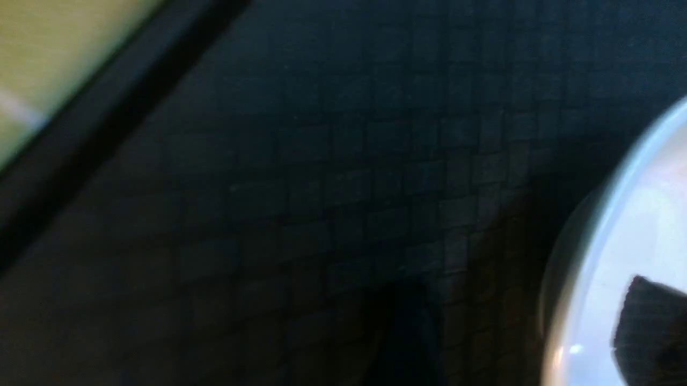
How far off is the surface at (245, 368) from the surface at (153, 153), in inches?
Looks like 1.8 in.
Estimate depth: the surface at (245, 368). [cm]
It's roughly 9.7 cm from the lens.
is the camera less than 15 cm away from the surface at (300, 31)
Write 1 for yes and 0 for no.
1
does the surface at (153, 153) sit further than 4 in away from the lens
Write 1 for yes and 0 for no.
0
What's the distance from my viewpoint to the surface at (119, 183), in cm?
8.4 cm, roughly.
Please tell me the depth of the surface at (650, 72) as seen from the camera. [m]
Approximately 0.149 m.
